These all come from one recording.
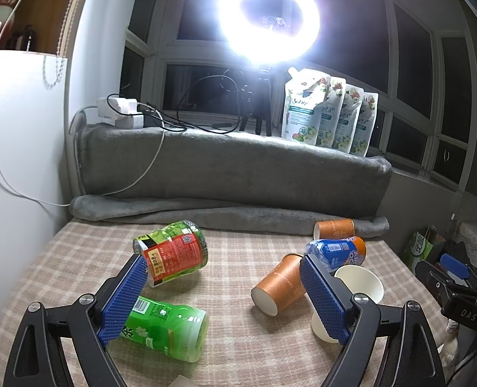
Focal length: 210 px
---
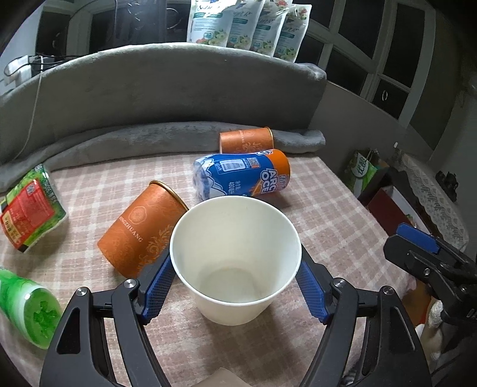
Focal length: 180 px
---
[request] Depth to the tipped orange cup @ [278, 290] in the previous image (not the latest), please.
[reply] About 0.251 meters.
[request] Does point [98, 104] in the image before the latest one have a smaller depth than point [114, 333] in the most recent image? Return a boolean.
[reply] False
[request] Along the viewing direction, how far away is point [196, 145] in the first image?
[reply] About 0.425 meters.
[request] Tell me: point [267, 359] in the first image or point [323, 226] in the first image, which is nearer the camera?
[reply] Point [267, 359] in the first image.
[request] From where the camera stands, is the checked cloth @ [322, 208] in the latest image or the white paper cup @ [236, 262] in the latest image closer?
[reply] The white paper cup.
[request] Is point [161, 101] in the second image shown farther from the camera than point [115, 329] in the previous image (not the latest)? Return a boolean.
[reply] True
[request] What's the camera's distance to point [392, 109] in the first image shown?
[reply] About 1.149 meters.
